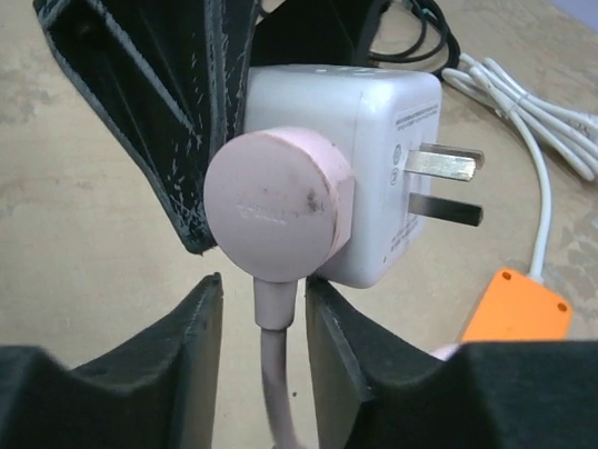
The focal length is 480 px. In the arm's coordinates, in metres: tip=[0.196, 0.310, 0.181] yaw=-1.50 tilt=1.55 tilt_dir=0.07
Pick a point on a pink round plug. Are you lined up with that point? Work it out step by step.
Pink round plug: pixel (280, 176)
Spot straight below the gripper: (250, 431)
Offset right in the image ≈ 0.002 m
Offset up in the image ≈ -0.005 m, ignoring height (the point only appears above the landing spot because of the viewpoint)
Image right, in the arm's axes = (cos(yaw), sin(yaw)) = (cos(-1.50), sin(-1.50)) = (0.071, -0.997)
Image up, in the arm's axes = (-sin(yaw), cos(yaw)) = (0.997, 0.071)
Move = offset right · image right + offset up · image up = 0.002 · (0.071, -0.997) + (-0.005) · (0.997, 0.071) = (-0.005, -0.002) m
Goal = tip + move = (0.196, 0.310) + (-0.005, -0.002) = (0.191, 0.308) m
Distance to move = √((-0.005)² + (-0.002)²) = 0.005 m
Lined up (within 0.02 m)? 0.005 < 0.02, so yes
